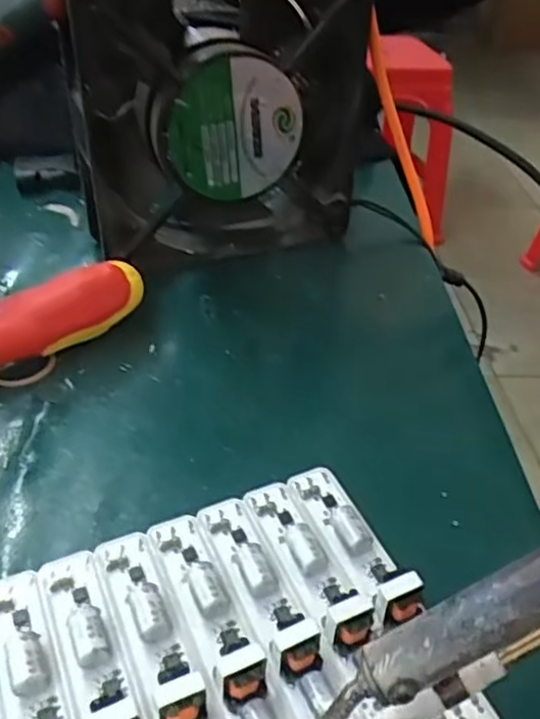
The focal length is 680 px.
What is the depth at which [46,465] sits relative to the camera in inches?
8.77

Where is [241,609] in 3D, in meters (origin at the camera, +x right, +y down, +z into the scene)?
(-0.007, 0.066, 0.183)

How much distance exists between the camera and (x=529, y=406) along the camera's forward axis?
1.203 meters

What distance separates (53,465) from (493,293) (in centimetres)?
147.0

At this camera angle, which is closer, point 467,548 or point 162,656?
point 162,656

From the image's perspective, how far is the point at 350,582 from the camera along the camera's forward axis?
0.625ft

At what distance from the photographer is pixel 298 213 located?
0.330 metres

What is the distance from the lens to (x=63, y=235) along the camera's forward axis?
342 millimetres

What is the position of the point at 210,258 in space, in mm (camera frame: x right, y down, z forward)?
(-28, -47, 320)

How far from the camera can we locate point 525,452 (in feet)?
3.853

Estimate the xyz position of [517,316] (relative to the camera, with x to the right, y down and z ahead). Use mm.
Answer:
(561, -97, 1533)

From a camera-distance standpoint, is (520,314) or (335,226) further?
(520,314)

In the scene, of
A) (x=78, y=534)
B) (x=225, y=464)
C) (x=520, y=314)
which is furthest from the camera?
(x=520, y=314)

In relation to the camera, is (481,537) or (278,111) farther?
(278,111)

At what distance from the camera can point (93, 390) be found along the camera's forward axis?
25.1cm

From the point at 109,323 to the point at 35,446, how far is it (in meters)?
0.059

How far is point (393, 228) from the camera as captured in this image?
34.5 cm

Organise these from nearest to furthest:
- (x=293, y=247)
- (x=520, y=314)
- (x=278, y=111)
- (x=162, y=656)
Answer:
(x=162, y=656)
(x=278, y=111)
(x=293, y=247)
(x=520, y=314)

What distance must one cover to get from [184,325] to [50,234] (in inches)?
4.09

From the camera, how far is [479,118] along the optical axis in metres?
2.515

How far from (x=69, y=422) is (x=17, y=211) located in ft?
0.542

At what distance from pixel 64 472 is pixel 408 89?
5.283 feet

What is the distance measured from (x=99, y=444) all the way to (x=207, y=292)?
0.313ft
